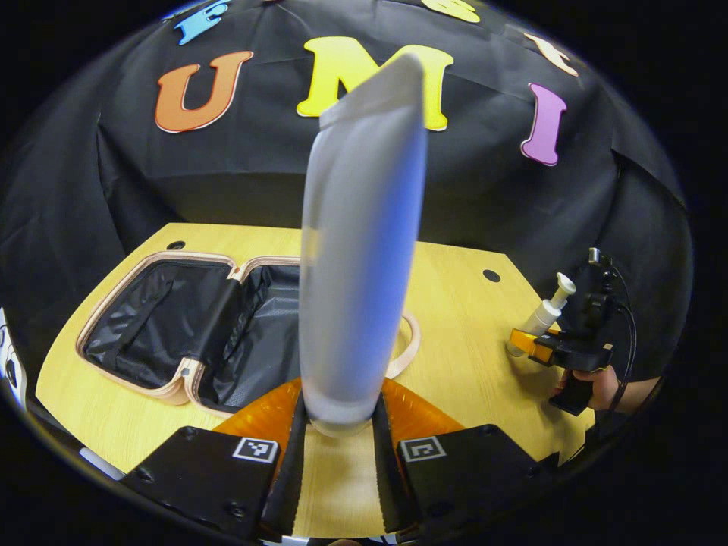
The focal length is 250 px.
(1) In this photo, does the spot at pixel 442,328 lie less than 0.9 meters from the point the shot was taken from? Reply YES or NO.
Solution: YES
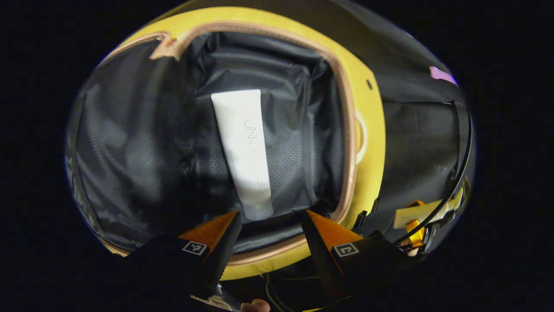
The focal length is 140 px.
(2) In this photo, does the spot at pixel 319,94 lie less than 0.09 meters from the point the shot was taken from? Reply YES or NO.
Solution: NO
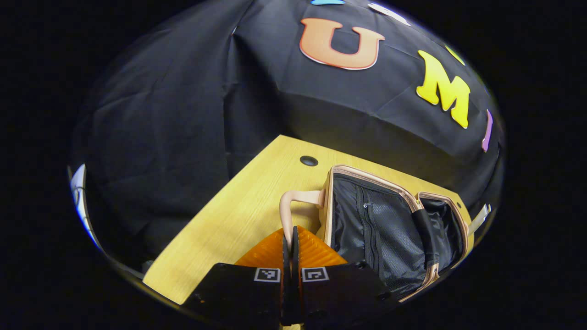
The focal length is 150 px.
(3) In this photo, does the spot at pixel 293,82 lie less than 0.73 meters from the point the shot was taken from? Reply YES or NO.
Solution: YES
